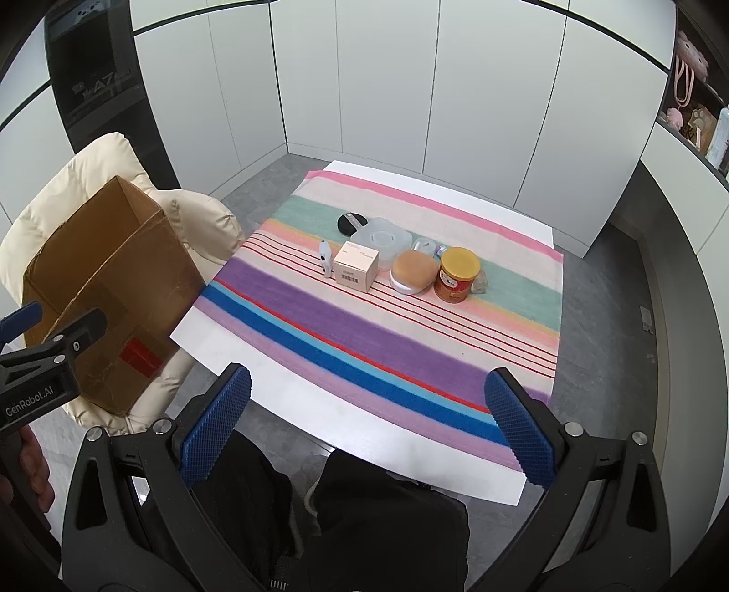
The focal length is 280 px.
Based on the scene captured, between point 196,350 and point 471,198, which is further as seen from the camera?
point 471,198

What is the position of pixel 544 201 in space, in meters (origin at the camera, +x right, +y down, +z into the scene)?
(0.794, -0.377, 1.027)

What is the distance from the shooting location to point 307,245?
472mm

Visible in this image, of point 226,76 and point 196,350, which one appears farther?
point 226,76

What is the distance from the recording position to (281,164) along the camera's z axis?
153.2 centimetres

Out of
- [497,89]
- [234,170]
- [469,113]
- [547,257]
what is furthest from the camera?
[234,170]

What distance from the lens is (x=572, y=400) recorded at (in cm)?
70.7

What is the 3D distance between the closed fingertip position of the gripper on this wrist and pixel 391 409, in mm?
216

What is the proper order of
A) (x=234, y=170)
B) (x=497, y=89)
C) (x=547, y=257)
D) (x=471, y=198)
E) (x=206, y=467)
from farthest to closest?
(x=234, y=170)
(x=497, y=89)
(x=471, y=198)
(x=547, y=257)
(x=206, y=467)

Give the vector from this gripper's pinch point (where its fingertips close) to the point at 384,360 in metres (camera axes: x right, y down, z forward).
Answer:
(0.023, 0.059, 0.221)

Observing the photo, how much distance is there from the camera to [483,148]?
3.352ft

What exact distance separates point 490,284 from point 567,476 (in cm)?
41.1

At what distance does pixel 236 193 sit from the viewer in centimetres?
136.6

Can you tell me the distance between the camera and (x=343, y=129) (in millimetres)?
1306

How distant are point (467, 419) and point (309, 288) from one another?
0.940 ft

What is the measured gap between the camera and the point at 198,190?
46.17 inches

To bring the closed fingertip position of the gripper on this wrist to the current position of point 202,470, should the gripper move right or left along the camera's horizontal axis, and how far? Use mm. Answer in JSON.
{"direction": "left", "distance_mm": 51}

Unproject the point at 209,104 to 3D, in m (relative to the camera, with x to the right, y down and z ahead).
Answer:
(-0.737, -0.859, 0.967)

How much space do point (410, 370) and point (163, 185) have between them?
129.4 centimetres

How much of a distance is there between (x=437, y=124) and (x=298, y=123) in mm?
823

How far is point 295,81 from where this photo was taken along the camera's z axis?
1188 mm

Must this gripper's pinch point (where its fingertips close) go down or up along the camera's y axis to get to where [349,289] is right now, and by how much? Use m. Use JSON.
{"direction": "up", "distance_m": 0.031}

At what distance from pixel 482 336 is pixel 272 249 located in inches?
14.42

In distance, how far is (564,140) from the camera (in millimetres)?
779

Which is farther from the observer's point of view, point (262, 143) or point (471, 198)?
point (262, 143)

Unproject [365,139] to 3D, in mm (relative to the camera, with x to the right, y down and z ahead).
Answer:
(-3, -749, 1292)

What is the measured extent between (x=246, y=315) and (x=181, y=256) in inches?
5.33
